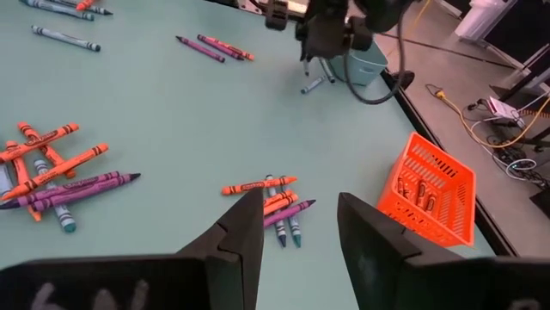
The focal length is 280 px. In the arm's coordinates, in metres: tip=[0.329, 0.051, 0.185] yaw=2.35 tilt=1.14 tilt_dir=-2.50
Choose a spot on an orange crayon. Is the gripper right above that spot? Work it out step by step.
Orange crayon: at (98, 150)
Where the gripper would land: below the image
Offset right in the image: about -0.154 m
Offset up in the image: about 0.135 m
Image right, in the arm's axes = (cos(yaw), sin(yaw)) = (cos(2.35), sin(2.35)) = (-0.703, 0.711)
Image up, in the arm's axes = (-sin(yaw), cos(yaw)) = (-0.711, -0.703)
Move = offset right * image right + offset up * image up = -0.154 * (-0.703, 0.711) + 0.135 * (-0.711, -0.703) = (0.012, -0.204) m
Target = tip + move = (0.329, 0.051) + (0.012, -0.204) = (0.341, -0.153) m
Length of the move = sqrt(0.012^2 + (-0.204)^2) = 0.204 m
Lined up (within 0.02 m)? 0.204 >= 0.02, so no
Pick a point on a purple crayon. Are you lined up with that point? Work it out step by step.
Purple crayon: at (88, 190)
Where the gripper would land: below the image
Offset right in the image: about -0.145 m
Offset up in the image: about 0.091 m
Image right, in the arm's axes = (cos(yaw), sin(yaw)) = (cos(2.35), sin(2.35)) = (-0.703, 0.711)
Image up, in the arm's axes = (-sin(yaw), cos(yaw)) = (-0.711, -0.703)
Move = offset right * image right + offset up * image up = -0.145 * (-0.703, 0.711) + 0.091 * (-0.711, -0.703) = (0.037, -0.167) m
Target = tip + move = (0.329, 0.051) + (0.037, -0.167) = (0.366, -0.116) m
Length of the move = sqrt(0.037^2 + (-0.167)^2) = 0.171 m
Lined up (within 0.02 m)? 0.171 >= 0.02, so no
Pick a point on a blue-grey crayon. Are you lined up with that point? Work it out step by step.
Blue-grey crayon: at (65, 219)
Where the gripper would land: below the image
Offset right in the image: about -0.150 m
Offset up in the image: about 0.061 m
Image right, in the arm's axes = (cos(yaw), sin(yaw)) = (cos(2.35), sin(2.35)) = (-0.703, 0.711)
Image up, in the arm's axes = (-sin(yaw), cos(yaw)) = (-0.711, -0.703)
Move = offset right * image right + offset up * image up = -0.150 * (-0.703, 0.711) + 0.061 * (-0.711, -0.703) = (0.062, -0.150) m
Target = tip + move = (0.329, 0.051) + (0.062, -0.150) = (0.391, -0.099) m
Length of the move = sqrt(0.062^2 + (-0.150)^2) = 0.162 m
Lined up (within 0.02 m)? 0.162 >= 0.02, so no
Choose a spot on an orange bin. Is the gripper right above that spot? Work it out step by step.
Orange bin: at (424, 164)
Where the gripper would land: below the image
Offset right in the image: about 0.286 m
Offset up in the image: about 0.236 m
Image right, in the arm's axes = (cos(yaw), sin(yaw)) = (cos(2.35), sin(2.35)) = (-0.703, 0.711)
Image up, in the arm's axes = (-sin(yaw), cos(yaw)) = (-0.711, -0.703)
Move = offset right * image right + offset up * image up = 0.286 * (-0.703, 0.711) + 0.236 * (-0.711, -0.703) = (-0.369, 0.037) m
Target = tip + move = (0.329, 0.051) + (-0.369, 0.037) = (-0.040, 0.088) m
Length of the move = sqrt((-0.369)^2 + 0.037^2) = 0.371 m
Lined up (within 0.02 m)? 0.371 >= 0.02, so no
